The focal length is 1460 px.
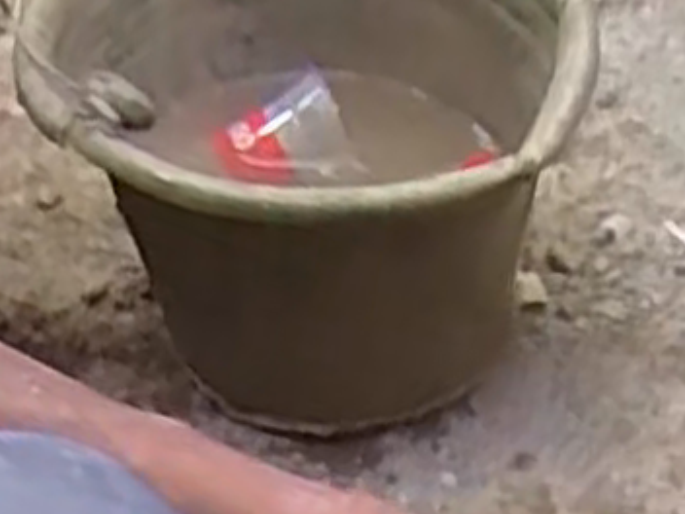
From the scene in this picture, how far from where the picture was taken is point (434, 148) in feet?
2.942

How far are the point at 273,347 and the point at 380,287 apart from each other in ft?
0.390

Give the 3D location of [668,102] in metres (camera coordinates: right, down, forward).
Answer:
(0.233, -0.110, 1.058)

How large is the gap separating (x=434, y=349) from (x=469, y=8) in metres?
0.194

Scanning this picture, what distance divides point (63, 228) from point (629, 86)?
0.419 meters

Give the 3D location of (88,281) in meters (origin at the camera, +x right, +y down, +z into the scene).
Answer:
(-0.163, 0.016, 0.933)

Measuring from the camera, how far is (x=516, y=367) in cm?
83.7

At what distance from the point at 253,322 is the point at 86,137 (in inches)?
7.81

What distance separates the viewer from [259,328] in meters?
0.835

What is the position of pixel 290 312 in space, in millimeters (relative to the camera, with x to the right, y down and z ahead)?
(-29, 31, 804)

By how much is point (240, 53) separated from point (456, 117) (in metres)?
0.137

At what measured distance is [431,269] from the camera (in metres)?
0.721

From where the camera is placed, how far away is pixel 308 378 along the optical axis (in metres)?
0.858

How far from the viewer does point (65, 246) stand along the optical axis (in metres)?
0.944

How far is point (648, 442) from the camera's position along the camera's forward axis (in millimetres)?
815

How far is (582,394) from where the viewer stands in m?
0.820

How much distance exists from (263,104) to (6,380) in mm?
517

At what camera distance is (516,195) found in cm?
66.6
